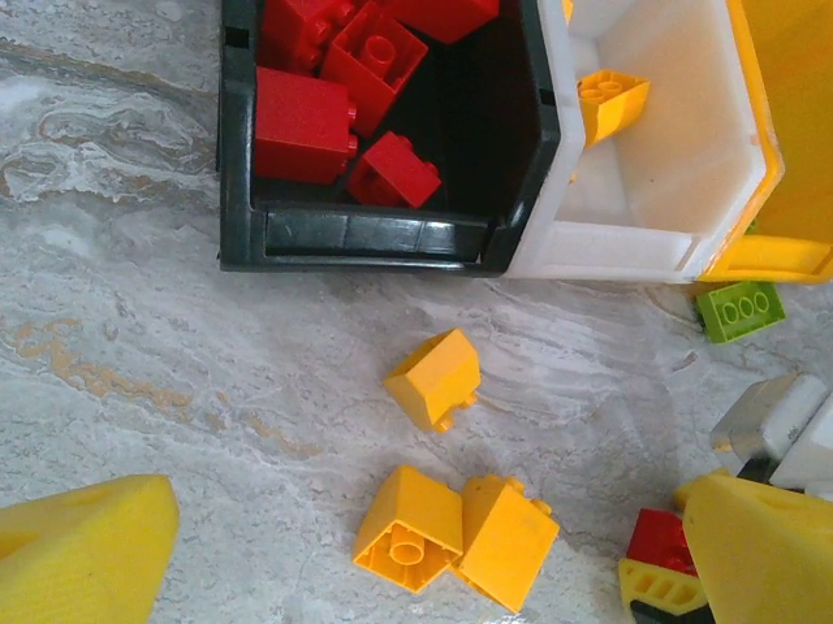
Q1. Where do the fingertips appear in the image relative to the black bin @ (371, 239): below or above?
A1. The fingertips appear below the black bin @ (371, 239) in the image.

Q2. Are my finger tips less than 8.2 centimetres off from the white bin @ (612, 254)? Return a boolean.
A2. False

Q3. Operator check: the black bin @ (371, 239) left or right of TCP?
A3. From what I can see, left.

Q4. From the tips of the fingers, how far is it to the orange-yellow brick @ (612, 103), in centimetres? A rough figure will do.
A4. About 25 centimetres.

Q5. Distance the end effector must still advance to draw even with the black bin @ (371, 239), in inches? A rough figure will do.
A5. Estimated 5 inches.

